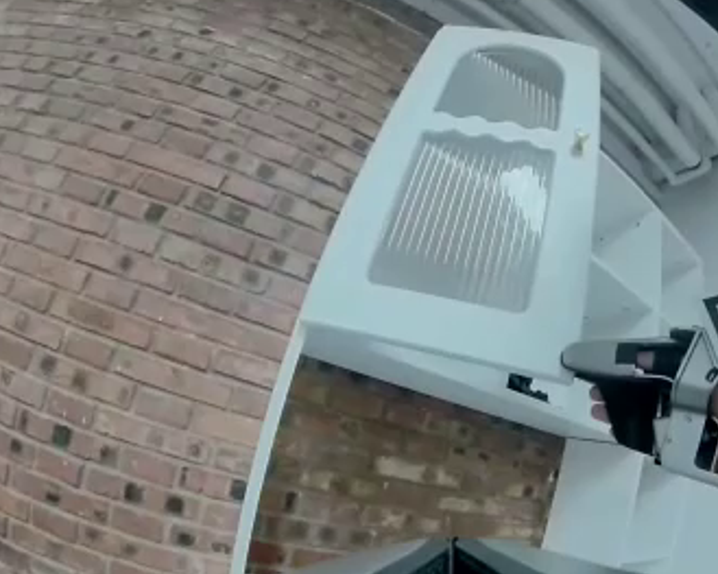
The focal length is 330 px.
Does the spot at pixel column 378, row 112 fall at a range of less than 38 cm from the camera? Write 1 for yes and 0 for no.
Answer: 0
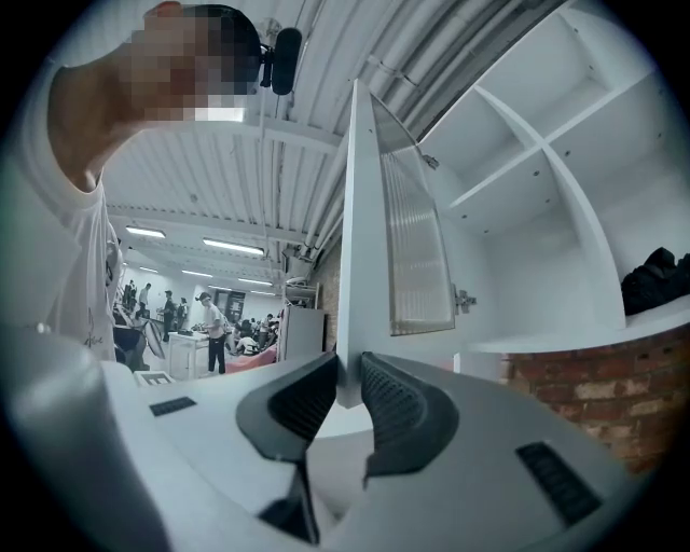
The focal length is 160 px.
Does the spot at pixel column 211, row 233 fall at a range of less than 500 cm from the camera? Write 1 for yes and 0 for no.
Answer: 1
